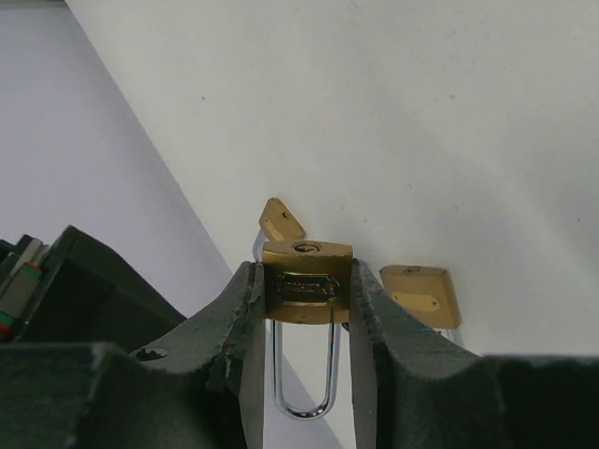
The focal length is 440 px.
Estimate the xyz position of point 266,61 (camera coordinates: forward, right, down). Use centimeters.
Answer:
(42.0, -3.2, -15.8)

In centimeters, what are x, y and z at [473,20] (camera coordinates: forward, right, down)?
(26.3, 10.7, -12.6)

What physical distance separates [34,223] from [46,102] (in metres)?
0.21

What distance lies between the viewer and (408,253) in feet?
1.23

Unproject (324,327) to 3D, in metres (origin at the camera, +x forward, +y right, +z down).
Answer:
(0.523, 0.030, 0.124)

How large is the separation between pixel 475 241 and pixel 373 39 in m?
0.17

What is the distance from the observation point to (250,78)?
449 millimetres

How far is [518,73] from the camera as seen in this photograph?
25.5cm

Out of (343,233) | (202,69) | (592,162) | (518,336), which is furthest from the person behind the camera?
(202,69)

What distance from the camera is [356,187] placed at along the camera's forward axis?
0.39 metres

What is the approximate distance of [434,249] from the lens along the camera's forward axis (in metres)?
0.35

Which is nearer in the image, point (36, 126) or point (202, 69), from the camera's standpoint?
point (202, 69)

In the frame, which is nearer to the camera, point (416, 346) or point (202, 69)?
point (416, 346)

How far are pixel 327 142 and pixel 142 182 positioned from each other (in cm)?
40.5

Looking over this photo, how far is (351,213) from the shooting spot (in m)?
0.41

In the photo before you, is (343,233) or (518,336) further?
(343,233)

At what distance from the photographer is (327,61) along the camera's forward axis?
363mm

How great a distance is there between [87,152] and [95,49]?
7.38 inches

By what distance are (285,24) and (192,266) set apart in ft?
1.32

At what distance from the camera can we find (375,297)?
10.6 centimetres

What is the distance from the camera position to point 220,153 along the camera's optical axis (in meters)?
0.55

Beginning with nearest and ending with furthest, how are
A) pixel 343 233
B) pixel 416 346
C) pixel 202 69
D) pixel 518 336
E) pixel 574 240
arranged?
pixel 416 346 → pixel 574 240 → pixel 518 336 → pixel 343 233 → pixel 202 69

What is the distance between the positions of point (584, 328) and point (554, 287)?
0.03 metres
